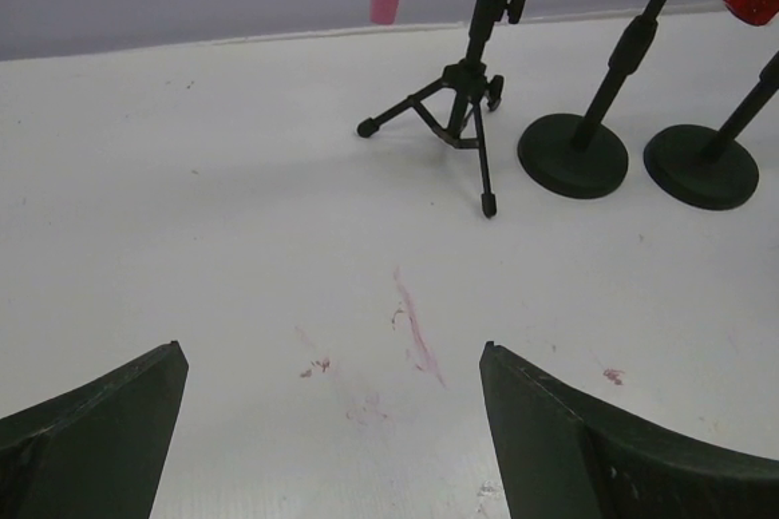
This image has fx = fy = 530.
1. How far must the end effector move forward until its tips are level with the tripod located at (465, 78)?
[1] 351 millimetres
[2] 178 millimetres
[1]
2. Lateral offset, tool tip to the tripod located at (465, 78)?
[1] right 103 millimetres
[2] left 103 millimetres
[1]
